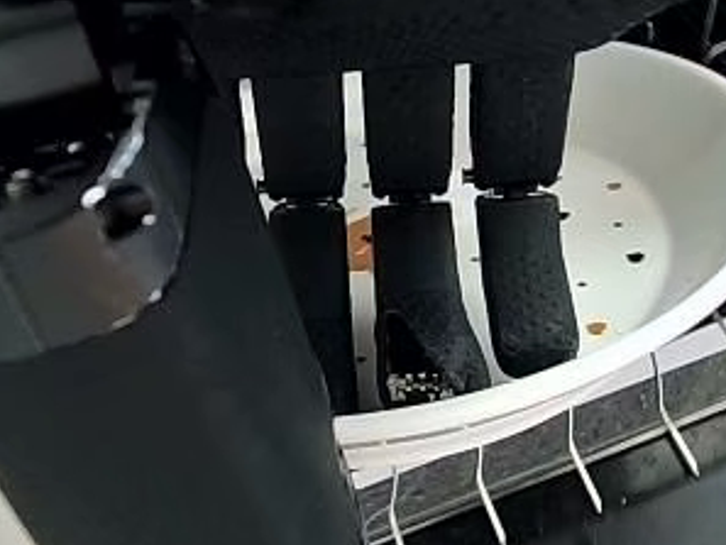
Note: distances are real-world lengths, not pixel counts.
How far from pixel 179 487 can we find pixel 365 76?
84 mm

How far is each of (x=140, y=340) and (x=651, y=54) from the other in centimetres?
15.7

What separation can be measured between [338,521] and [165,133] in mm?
54

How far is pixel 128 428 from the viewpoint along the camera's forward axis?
6.9 centimetres

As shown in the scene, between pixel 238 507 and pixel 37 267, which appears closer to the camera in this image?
pixel 37 267

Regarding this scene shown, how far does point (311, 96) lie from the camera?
0.135m

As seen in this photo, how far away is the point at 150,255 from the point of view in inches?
2.46

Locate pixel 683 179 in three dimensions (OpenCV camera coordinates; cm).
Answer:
(7.5, -2.2, 18.2)

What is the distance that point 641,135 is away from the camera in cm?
18.9

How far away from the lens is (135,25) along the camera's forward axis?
0.063 m

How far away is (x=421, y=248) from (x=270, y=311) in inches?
2.96

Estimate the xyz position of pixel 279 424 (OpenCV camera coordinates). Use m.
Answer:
(-0.009, 0.017, 0.080)

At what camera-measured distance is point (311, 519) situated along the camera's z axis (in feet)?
0.288

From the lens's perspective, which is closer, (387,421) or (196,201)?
(196,201)

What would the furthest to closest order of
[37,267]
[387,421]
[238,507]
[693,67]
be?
[693,67], [387,421], [238,507], [37,267]

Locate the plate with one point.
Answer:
(693, 194)

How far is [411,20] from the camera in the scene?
0.072 metres

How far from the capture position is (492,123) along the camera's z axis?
0.142 meters
